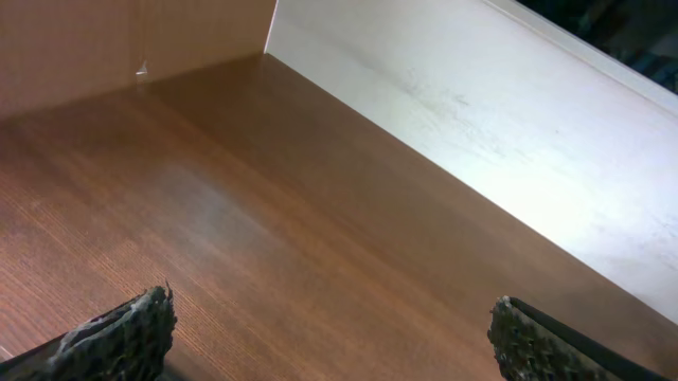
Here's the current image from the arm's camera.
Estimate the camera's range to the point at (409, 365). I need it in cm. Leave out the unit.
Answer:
45.9
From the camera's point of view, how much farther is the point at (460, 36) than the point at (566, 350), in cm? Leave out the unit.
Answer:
67.4
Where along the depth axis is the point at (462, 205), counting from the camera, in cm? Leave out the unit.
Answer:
81.3
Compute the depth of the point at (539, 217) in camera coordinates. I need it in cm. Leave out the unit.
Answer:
86.0
